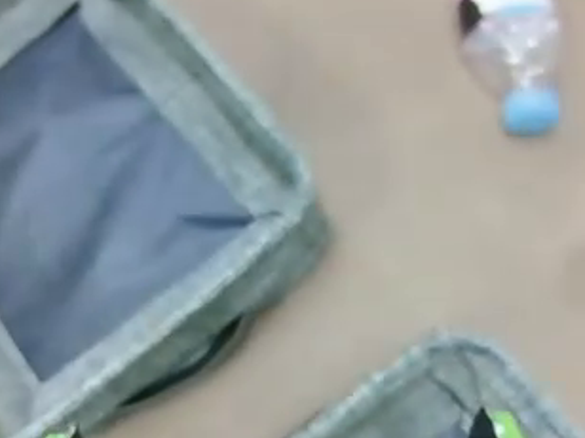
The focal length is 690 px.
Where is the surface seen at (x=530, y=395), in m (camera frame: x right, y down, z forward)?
(0.103, 0.075, 0.280)

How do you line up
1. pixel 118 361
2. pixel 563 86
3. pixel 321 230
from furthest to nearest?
pixel 563 86, pixel 321 230, pixel 118 361

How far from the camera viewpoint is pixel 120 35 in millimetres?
431

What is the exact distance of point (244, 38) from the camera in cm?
43.5

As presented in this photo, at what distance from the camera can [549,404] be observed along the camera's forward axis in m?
0.277

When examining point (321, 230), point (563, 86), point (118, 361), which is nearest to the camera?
point (118, 361)

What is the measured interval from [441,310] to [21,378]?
0.783 feet

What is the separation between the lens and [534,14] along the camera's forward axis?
1.209 feet

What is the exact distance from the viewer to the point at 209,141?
15.82 inches

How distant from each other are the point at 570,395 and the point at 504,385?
0.079 metres

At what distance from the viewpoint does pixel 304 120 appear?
411 millimetres

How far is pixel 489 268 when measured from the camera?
0.370 m

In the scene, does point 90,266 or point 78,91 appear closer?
point 90,266

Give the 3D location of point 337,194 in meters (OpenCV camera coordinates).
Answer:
(0.025, -0.014, 0.394)

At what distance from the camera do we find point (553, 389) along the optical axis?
34.5 centimetres

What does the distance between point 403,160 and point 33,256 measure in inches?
8.90

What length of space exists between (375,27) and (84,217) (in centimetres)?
21.5

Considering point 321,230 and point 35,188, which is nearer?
point 321,230

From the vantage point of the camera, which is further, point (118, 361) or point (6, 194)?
point (6, 194)

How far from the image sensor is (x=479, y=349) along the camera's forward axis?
0.292 m

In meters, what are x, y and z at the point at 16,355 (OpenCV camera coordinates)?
(-0.160, 0.078, 0.376)

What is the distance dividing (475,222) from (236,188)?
13.6 cm

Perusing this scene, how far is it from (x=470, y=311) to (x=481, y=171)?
0.269ft
